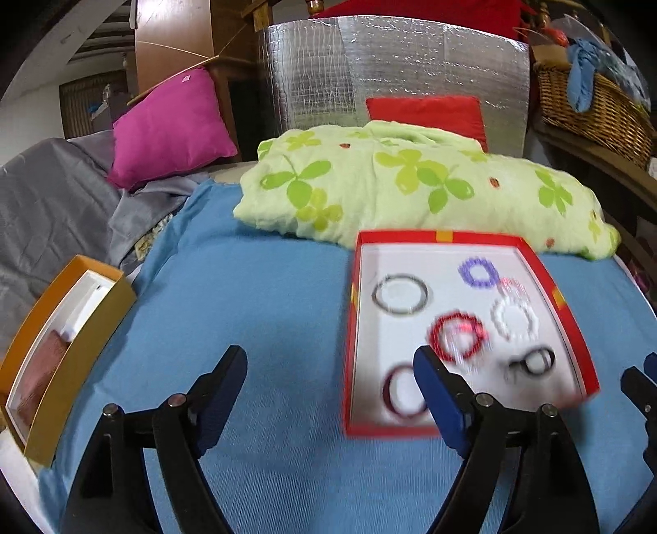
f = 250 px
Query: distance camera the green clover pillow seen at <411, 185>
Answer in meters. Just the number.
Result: 0.331
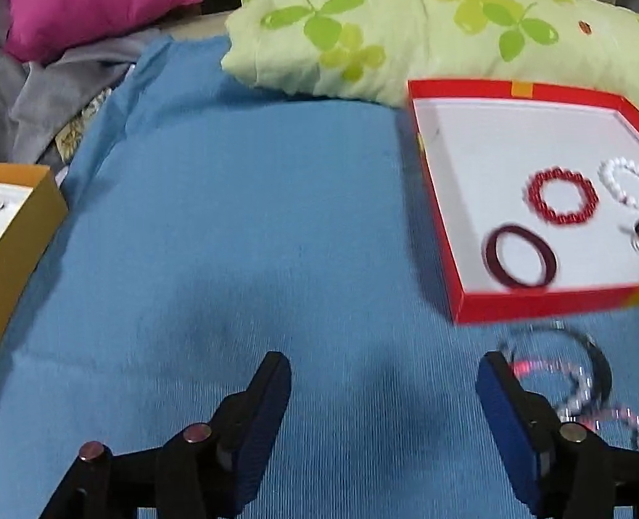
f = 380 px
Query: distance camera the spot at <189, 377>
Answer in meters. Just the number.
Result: 0.202
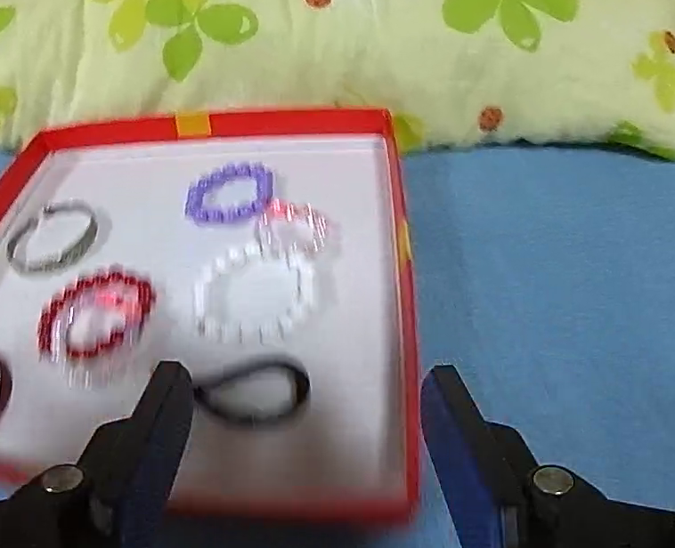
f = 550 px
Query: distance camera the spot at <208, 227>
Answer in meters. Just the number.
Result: 0.314
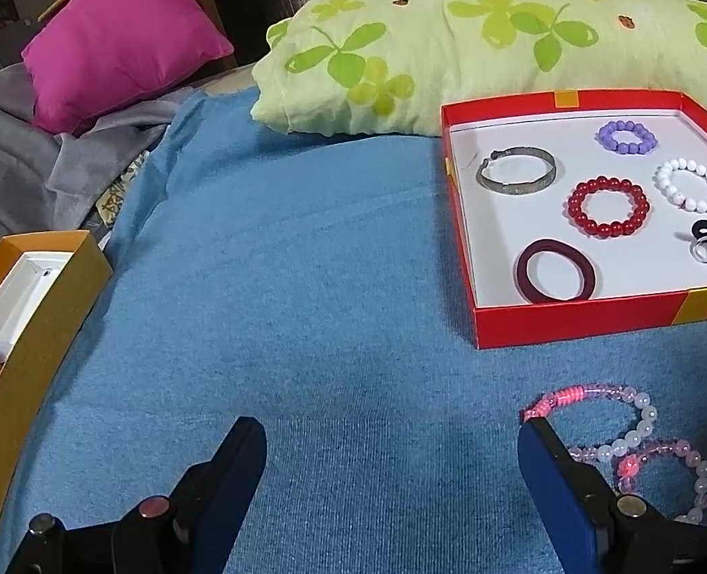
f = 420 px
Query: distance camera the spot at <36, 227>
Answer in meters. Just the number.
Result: 0.487
